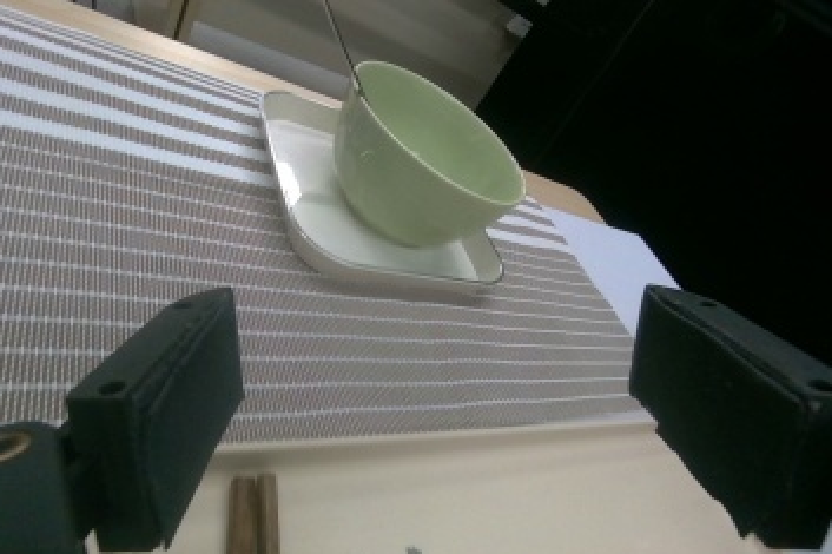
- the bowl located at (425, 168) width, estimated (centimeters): 10
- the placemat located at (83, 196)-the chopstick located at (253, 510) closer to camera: chopstick
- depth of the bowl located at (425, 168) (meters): 0.25
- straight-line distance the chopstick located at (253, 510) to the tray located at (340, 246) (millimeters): 152
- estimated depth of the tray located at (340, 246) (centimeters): 28
